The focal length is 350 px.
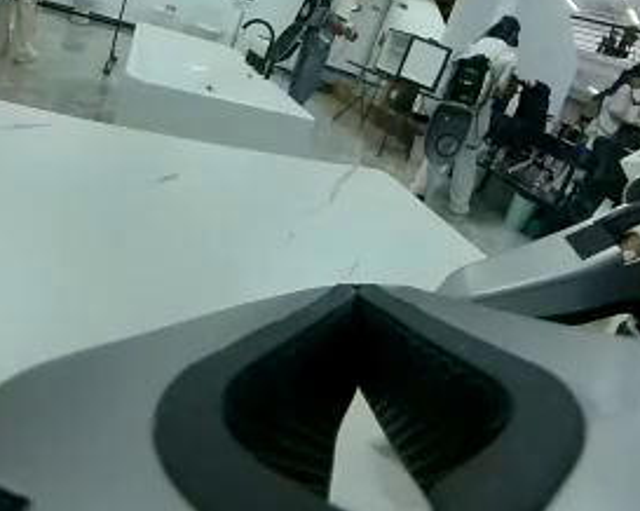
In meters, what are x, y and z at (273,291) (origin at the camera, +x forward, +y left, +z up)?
(0.268, 0.033, -0.027)

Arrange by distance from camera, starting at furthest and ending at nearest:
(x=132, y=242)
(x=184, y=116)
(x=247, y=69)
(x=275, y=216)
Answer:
(x=247, y=69), (x=184, y=116), (x=275, y=216), (x=132, y=242)

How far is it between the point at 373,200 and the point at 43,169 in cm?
35.9

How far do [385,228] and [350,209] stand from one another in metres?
0.046

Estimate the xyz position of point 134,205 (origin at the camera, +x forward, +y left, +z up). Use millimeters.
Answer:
(280, 152, 33)

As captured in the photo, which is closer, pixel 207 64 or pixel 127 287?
pixel 127 287

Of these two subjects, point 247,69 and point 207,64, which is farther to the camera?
point 207,64

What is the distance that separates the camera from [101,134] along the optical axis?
1.088 feet

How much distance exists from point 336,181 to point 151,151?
22.9 cm

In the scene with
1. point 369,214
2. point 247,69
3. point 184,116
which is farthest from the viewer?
point 247,69

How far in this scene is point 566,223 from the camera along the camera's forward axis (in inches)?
99.60

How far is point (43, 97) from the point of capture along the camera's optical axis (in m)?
1.942

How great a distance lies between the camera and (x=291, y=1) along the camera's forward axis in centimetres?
431.2

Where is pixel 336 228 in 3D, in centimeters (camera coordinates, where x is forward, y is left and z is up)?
(36.8, -1.7, 2.7)

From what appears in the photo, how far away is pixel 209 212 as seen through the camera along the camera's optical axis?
0.313 metres

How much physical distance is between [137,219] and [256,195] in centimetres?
12.7

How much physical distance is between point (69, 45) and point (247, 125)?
3138 mm

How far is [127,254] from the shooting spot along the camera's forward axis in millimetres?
239

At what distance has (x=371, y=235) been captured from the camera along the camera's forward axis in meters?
0.381

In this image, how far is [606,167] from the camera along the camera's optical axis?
2002mm

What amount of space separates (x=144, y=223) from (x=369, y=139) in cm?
398.3

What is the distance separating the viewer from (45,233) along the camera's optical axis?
21.7 cm

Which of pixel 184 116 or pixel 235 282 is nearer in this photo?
pixel 235 282
